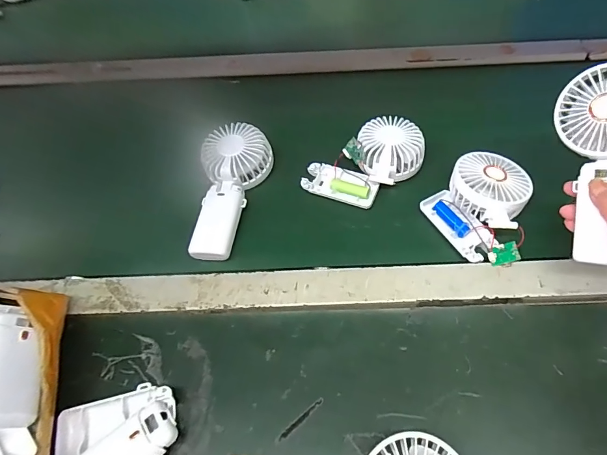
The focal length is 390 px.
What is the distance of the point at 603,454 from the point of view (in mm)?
313

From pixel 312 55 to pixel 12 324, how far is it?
50.8 centimetres

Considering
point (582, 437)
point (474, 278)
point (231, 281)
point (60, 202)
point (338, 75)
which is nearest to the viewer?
point (582, 437)

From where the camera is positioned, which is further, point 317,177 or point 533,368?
point 317,177

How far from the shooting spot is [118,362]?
0.423 meters

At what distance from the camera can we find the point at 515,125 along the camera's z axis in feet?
2.032

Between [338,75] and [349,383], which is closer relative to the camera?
[349,383]

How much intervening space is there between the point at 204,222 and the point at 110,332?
5.53 inches

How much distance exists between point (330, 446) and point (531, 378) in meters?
0.193

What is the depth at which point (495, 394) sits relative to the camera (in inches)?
13.76

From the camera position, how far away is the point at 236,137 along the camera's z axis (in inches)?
19.91

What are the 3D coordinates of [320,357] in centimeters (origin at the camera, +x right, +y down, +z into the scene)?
(2.1, 12.4, 39.5)

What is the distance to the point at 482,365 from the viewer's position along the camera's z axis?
36.3cm

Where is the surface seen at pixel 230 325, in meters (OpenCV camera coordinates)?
(-0.069, 0.096, 0.421)

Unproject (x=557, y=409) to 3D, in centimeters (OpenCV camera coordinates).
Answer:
(22.8, 16.1, 33.5)

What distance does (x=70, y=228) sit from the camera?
801mm

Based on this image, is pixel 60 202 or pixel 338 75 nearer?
pixel 338 75

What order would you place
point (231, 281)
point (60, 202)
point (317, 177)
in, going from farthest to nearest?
point (60, 202) > point (317, 177) > point (231, 281)

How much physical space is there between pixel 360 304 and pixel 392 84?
392mm

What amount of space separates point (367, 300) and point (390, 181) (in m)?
0.145

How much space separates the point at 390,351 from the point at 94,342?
0.296 meters

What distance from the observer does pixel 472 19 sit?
0.860 meters

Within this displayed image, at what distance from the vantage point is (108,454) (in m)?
0.364
